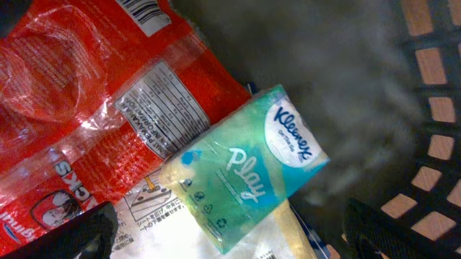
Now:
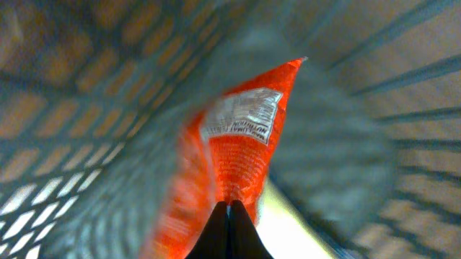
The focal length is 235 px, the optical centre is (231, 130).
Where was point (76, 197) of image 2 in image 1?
out of view
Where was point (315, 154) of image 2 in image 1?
[326, 116]
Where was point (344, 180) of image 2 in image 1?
[346, 160]
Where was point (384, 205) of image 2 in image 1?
[384, 201]
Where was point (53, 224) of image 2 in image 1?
out of view
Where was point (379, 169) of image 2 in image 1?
[387, 157]
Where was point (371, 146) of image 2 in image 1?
[390, 126]
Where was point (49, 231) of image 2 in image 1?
out of view
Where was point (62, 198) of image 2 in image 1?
out of view
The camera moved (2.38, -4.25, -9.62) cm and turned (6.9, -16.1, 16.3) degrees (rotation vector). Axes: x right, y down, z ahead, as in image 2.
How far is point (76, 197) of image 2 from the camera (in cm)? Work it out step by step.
Same point in image 1: out of view, so can't triangulate
Estimated depth ≈ 22.1 cm
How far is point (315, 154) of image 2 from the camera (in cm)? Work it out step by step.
Same point in image 1: (326, 116)
Lens distortion: small
With the camera's turn undone = (326, 116) rotated by (-6.9, 16.1, -16.3) degrees = (408, 103)
Shift in x = 408 - 315 = 93 px
Pixels from centre = 408 - 231 = 177 px
Depth = (focal length × move right - pixels from centre × move ahead) / shift = (235 × 2.38 - 177 × (-9.62)) / 93 = (559.3 - (-1702.74)) / 93 = 2262.04 / 93 = 24.3 cm
